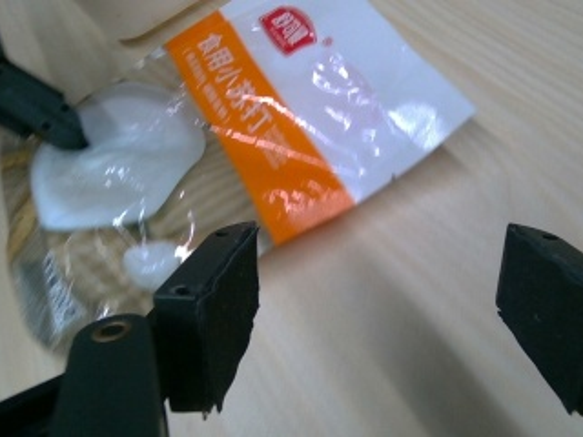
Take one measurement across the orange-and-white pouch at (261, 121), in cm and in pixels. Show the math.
Physical size: about 20.2 cm
Edge pixels: (11, 269), (401, 40)
Size in pixels = sqrt((401 - 11)^2 + (269 - 40)^2) = 452 px
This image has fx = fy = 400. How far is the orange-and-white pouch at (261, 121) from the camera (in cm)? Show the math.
Depth = focal length * physical size / size in pixels = 400 * 20.2 / 452 = 17.9 cm
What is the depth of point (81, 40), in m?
0.287
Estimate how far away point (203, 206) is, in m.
0.169
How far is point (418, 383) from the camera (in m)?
0.136
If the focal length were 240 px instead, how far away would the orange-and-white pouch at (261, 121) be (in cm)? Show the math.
Depth = focal length * physical size / size in pixels = 240 * 20.2 / 452 = 10.7 cm
